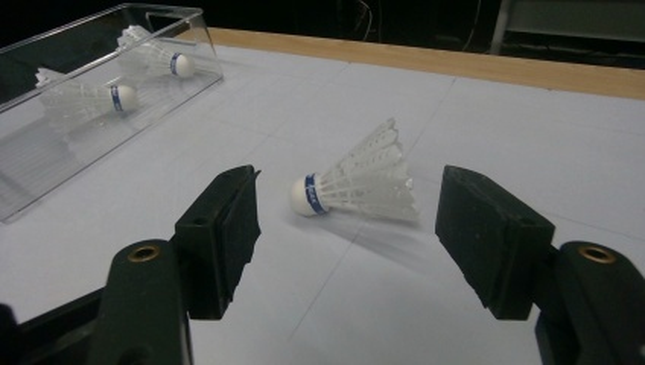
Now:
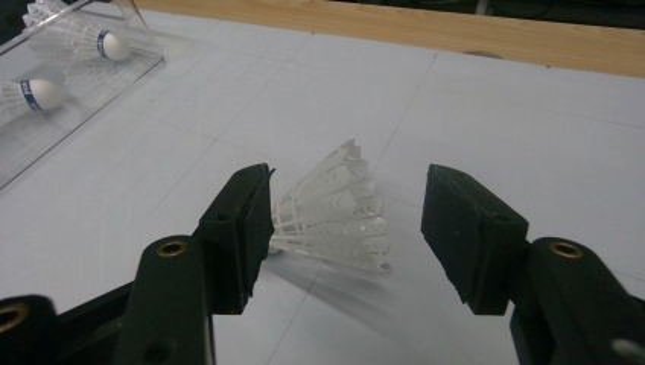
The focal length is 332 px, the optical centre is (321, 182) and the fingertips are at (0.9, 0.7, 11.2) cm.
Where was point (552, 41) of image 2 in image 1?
[553, 74]
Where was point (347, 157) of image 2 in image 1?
[388, 130]
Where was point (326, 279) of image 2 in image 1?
[368, 233]
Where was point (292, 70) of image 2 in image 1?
[333, 88]
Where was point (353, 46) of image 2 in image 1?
[384, 72]
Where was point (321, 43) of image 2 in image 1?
[357, 69]
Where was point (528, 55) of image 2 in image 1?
[532, 83]
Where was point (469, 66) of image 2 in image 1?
[483, 88]
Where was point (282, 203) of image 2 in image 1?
[330, 171]
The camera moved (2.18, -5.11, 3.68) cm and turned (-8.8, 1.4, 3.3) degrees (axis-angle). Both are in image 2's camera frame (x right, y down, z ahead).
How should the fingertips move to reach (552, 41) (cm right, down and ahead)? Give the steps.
Match in image 1: (553, 74)
Lens distortion: small
With the camera's turn undone = (553, 74) rotated by (8.8, -1.4, -3.3) degrees = (548, 3)
Shift in y = 3 - 41 = -38 px
Pixels from centre = 3 - 182 = -179 px
Depth = (focal length × move down - pixels from centre × move ahead) / shift = (332 × (-5.11) - (-179) × 3.68) / (-38) = (-1696.52 - (-658.72)) / (-38) = -1037.8 / (-38) = 27.3 cm
Right of the camera ≈ 19.2 cm
Down from the camera ≈ -11.8 cm
From the fingertips = (right, down, depth) - fingertips = (19.2, -11.8, 27.3) - (0.9, 0.7, 11.2) = (18.3, -12.5, 16.1) cm
Would the fingertips close on that exact spot? no
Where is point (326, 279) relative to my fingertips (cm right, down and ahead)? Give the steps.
Match in image 1: (368, 233)
Lens distortion: small
With the camera's turn undone = (368, 233) rotated by (8.8, -1.4, -3.3) degrees = (361, 179)
Shift in y = 179 - 279 = -100 px
Pixels from centre = 179 - 182 = -3 px
Depth = (focal length × move down - pixels from centre × move ahead) / shift = (332 × (-5.11) - (-3) × 3.68) / (-100) = (-1696.52 - (-11.04)) / (-100) = -1685.48 / (-100) = 16.9 cm
Right of the camera = (x - centre x) × depth / focal length = (326 - 321) × 16.9 / 332 = 0.3 cm
Down from the camera = (y - centre y) × depth / focal length = (279 - 182) × 16.9 / 332 = 4.9 cm
From the fingertips = (right, down, depth) - fingertips = (0.3, 4.9, 16.9) - (0.9, 0.7, 11.2) = (-0.6, 4.2, 5.7) cm
Would the fingertips close on that exact spot? no
